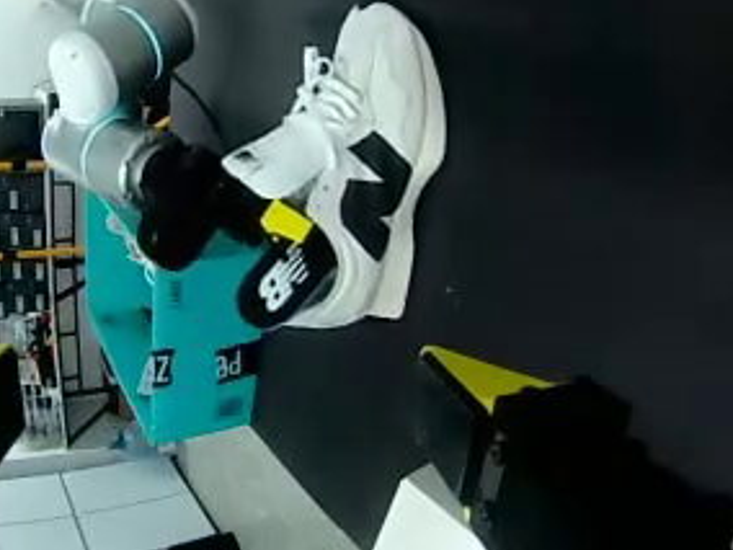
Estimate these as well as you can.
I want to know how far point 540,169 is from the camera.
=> 38.1 centimetres.
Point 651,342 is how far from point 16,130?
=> 302.1 centimetres.
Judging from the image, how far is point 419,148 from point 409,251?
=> 9.7 centimetres.
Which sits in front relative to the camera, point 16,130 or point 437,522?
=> Point 437,522.
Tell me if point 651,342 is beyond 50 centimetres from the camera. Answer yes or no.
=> No.
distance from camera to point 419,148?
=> 43.8 centimetres.
